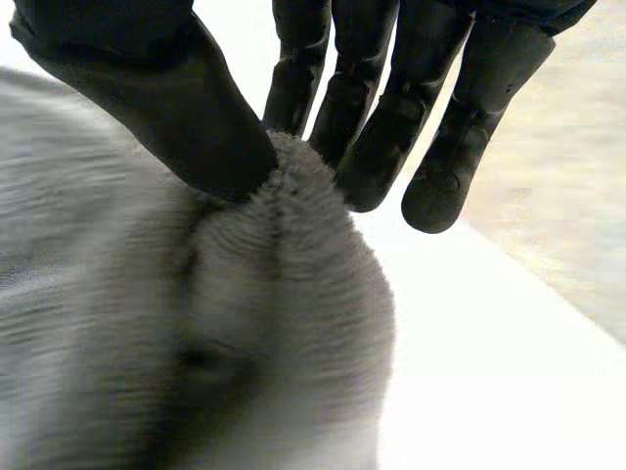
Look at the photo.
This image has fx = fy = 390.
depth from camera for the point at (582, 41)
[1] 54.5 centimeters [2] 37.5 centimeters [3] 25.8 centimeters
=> [1]
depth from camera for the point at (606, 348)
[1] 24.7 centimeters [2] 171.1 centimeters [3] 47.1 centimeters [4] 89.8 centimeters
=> [3]
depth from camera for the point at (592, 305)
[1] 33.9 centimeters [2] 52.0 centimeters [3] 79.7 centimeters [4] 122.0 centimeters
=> [2]
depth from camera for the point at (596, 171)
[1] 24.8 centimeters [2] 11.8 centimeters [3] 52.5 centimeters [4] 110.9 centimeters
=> [3]
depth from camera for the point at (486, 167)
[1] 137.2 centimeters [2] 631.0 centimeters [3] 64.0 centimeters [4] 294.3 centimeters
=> [3]
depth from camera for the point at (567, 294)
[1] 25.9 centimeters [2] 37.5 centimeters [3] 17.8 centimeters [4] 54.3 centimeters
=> [4]
